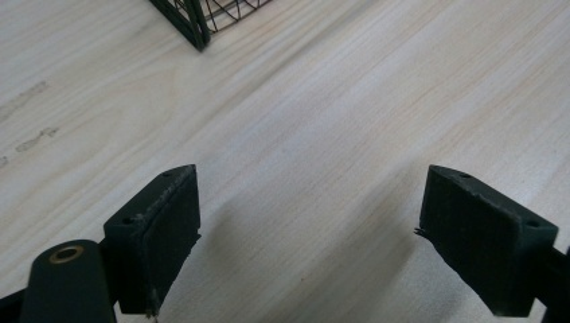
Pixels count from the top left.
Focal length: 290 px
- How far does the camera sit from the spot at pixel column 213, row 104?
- 13.4 cm
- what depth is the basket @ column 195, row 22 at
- 12.8 cm
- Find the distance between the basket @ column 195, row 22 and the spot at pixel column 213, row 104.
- 3.6 cm
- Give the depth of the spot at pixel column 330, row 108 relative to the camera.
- 13.1 cm
